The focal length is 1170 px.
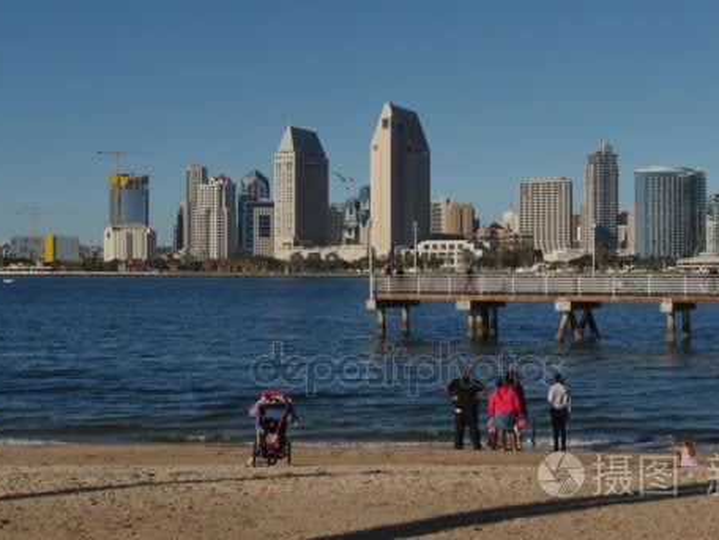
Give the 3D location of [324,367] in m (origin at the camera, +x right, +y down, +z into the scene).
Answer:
(-1.45, 3.98, 47.91)

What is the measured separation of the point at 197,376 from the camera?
44567 mm

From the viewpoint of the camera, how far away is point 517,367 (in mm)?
43856

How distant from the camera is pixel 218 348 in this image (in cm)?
6060

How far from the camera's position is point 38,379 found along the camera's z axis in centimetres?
4450

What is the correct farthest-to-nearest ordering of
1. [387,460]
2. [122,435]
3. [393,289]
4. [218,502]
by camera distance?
[393,289]
[122,435]
[387,460]
[218,502]

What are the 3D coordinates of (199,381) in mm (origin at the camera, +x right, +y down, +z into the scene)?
(-5801, 4035, 42583)

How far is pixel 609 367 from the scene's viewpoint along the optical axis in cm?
4499

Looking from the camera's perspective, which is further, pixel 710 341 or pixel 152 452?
pixel 710 341

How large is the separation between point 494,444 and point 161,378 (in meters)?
23.7

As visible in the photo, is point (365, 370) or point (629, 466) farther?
point (365, 370)

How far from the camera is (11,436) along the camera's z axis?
1147 inches

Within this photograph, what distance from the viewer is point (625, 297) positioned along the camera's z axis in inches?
2013

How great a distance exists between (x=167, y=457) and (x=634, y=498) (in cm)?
1085

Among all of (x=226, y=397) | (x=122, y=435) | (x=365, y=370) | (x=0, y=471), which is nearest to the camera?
(x=0, y=471)

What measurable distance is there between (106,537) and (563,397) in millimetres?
10378

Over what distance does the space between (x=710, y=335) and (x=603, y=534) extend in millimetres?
60138

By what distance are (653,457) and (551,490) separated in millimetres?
5889

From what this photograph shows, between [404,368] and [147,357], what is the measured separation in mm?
15615

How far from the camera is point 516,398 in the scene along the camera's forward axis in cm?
2145

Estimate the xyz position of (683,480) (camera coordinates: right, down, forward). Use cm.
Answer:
(487, 317, 1735)

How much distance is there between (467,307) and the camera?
5608cm
